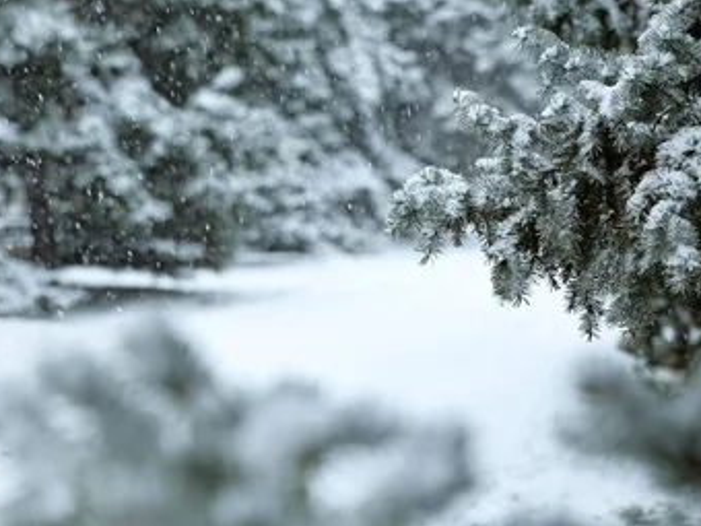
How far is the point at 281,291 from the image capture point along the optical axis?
15.7m

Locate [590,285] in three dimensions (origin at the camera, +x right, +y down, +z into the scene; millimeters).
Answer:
(933, 88, 3404)

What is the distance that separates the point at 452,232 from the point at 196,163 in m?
10.2

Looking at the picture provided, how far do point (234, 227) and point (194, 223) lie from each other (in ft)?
2.22

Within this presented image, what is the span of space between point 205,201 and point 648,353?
8.47 meters

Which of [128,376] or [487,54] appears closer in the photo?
[128,376]

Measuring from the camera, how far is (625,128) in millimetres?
3172

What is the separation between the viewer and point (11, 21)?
38.4 ft

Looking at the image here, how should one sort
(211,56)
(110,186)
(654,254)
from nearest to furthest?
(654,254) → (110,186) → (211,56)

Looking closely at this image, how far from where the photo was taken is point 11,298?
37.7 ft

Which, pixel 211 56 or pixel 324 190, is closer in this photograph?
pixel 211 56

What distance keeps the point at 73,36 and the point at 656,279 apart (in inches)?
429

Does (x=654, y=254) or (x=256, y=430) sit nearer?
(x=256, y=430)

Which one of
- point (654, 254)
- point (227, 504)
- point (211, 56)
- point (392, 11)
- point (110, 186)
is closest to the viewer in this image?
point (227, 504)

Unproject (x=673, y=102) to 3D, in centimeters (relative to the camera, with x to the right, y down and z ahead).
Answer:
(119, -59, 324)

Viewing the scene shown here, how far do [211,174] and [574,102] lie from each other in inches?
414

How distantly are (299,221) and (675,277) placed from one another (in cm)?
1899

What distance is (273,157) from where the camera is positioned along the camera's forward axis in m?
15.6

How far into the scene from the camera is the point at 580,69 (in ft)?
11.3

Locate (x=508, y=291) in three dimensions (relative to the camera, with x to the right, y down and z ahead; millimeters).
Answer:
(636, 117, 3514)

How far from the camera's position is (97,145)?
1262cm

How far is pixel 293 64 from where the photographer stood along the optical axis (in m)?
20.3

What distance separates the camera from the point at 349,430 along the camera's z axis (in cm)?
91
